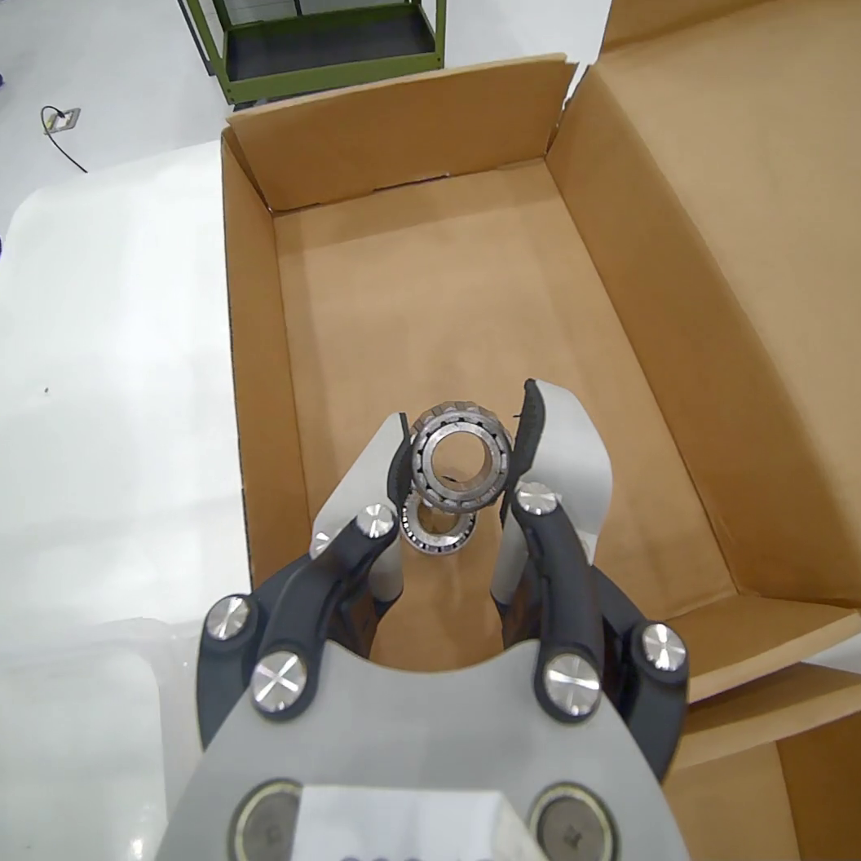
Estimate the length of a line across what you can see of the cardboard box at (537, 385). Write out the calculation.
True span ≈ 22.0 cm
Endpoints: (237, 417), (769, 361)
Span in the image = √((769 - 237)² + (417 - 361)²) = 535 px
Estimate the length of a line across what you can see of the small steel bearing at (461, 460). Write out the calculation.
True span ≈ 3.5 cm
Endpoints: (461, 401), (461, 512)
Span in the image = 512 - 401 = 111 px
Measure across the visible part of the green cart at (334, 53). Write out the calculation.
True span ≈ 64.1 cm
Endpoints: (205, 53), (443, 53)
Span in the image = 443 - 205 = 238 px
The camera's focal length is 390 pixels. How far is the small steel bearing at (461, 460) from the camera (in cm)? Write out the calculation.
Distance from the camera = focal length · true span / span in the image = 390 · 3.5 / 111 = 12.3 cm
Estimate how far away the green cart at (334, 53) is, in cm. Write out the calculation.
Distance from the camera = focal length · true span / span in the image = 390 · 64.1 / 238 = 105.0 cm
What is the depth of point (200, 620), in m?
0.189
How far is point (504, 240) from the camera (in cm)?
25.1
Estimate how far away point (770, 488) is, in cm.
15.5
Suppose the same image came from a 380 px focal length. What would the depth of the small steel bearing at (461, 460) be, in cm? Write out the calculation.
Distance from the camera = focal length · true span / span in the image = 380 · 3.5 / 111 = 12.0 cm
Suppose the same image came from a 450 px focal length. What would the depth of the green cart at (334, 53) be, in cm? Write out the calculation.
Distance from the camera = focal length · true span / span in the image = 450 · 64.1 / 238 = 121.2 cm
